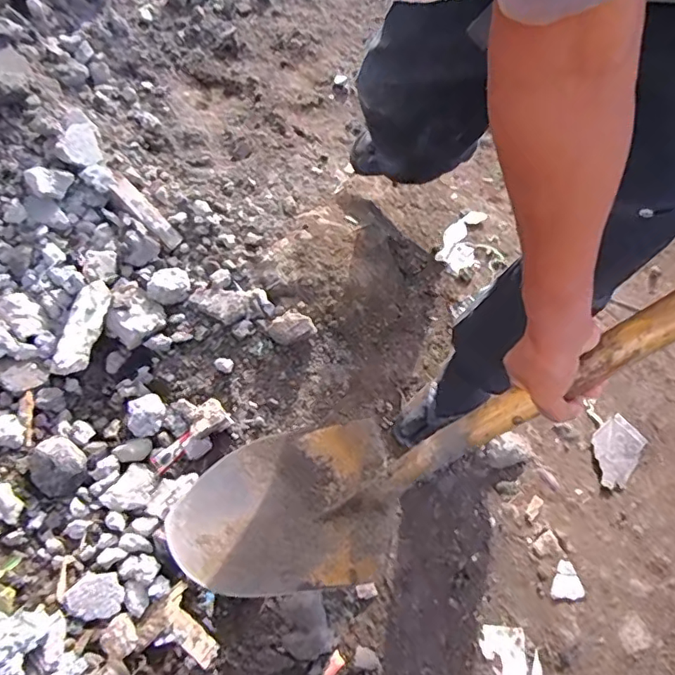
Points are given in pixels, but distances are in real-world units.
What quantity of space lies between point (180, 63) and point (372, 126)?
0.660 meters

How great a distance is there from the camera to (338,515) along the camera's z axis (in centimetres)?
67.9

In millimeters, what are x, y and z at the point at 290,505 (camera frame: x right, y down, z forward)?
(-61, 220, 710)

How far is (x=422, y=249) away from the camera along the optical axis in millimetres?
1069

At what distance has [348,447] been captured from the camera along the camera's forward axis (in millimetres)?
718

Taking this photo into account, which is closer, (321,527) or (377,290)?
(321,527)

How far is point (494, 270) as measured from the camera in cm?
108.7

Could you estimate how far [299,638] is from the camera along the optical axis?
29.64 inches

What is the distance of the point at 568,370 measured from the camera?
0.479 metres

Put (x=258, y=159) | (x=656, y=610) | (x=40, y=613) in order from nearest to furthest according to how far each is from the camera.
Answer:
(x=40, y=613) < (x=656, y=610) < (x=258, y=159)

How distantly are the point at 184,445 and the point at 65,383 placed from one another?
7.92 inches

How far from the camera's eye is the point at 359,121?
3.928 ft

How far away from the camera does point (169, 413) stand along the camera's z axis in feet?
2.842

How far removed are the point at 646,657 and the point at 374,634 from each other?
40.3cm

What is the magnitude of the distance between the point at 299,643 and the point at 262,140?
2.968 ft

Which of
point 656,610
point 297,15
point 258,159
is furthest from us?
point 297,15

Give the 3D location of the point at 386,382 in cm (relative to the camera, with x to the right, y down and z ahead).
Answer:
(8.5, 7.7, 94.3)

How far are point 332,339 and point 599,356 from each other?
51.7 centimetres

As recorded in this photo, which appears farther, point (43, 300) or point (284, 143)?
point (284, 143)

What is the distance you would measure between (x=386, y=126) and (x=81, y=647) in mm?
769

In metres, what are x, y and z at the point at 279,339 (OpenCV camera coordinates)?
(-0.097, 0.004, 0.909)

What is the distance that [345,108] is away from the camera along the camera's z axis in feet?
3.978

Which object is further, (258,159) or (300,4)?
(300,4)
